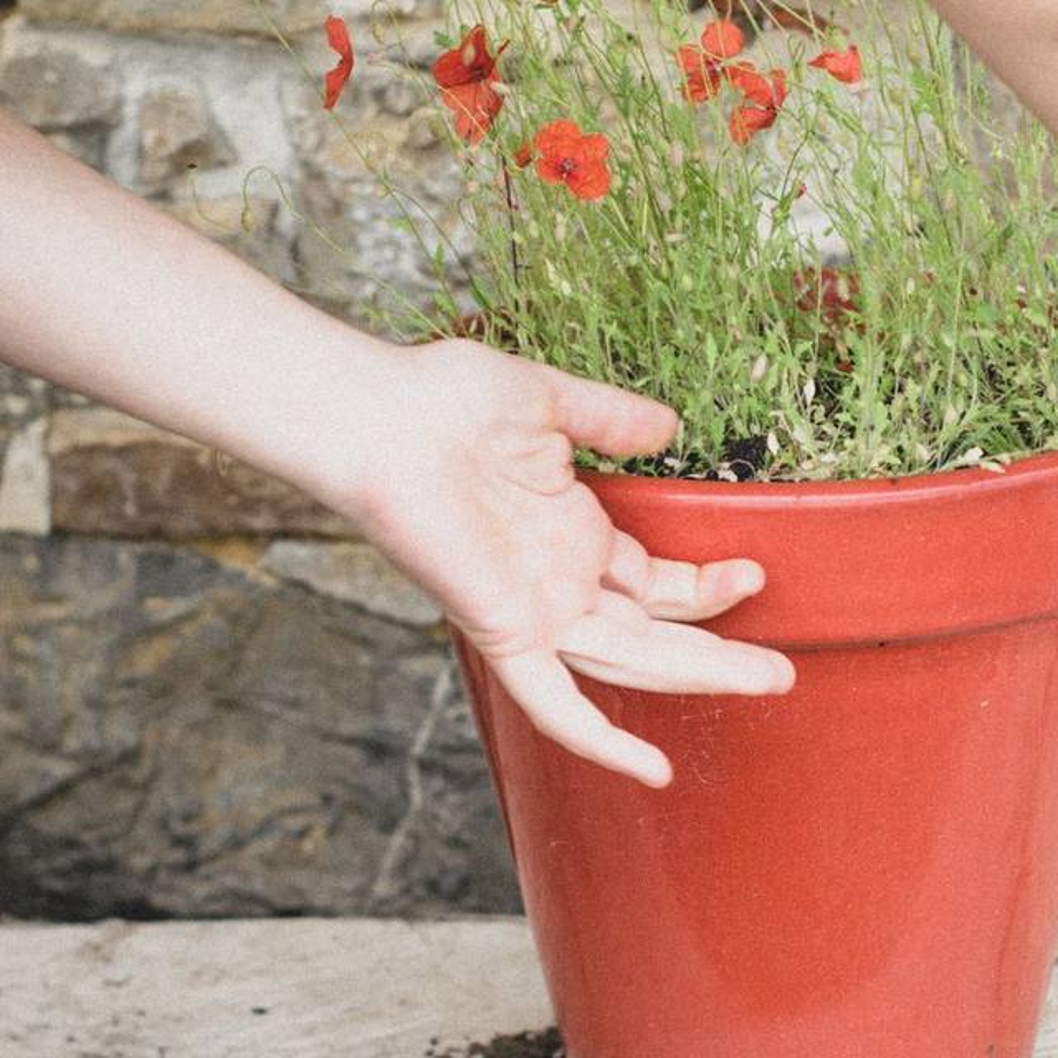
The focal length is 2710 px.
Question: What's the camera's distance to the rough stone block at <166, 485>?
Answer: Somewhere near 1.21 m.

